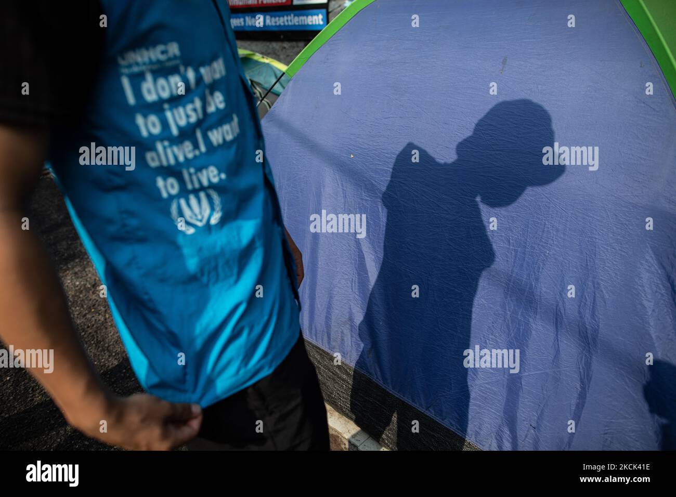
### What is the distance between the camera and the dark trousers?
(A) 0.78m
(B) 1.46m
(B)

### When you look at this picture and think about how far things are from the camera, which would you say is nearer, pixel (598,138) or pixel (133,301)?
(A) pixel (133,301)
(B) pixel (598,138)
(A)

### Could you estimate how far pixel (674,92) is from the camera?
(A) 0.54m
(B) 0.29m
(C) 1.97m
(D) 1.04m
(C)

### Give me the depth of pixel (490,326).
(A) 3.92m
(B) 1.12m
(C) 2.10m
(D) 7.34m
(C)

